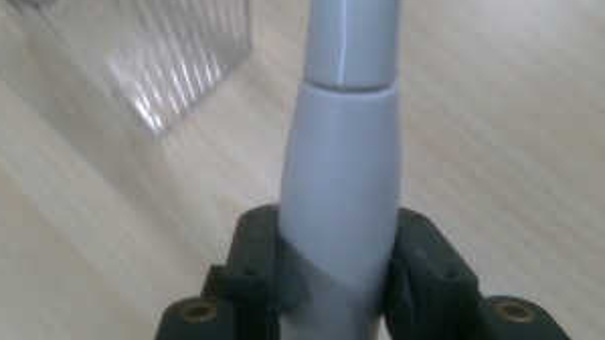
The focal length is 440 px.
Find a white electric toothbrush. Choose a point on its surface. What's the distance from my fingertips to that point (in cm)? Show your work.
Where the fingertips would meet: at (323, 235), depth ~ 11.2 cm
White electric toothbrush: at (340, 160), depth ~ 7.7 cm
Ahead = object depth - fingertip depth = 7.7 - 11.2 = -3.5 cm
Right of the fingertips ~ 0.0 cm
Down from the fingertips ~ -1.5 cm
Total distance = sqrt(ahead**2 + right**2 + down**2) = sqrt((-3.5)**2 + 0.0**2 + (-1.5)**2) = 3.8 cm
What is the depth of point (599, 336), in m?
0.202
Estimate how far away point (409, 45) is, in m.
0.240
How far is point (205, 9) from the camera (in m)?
0.182
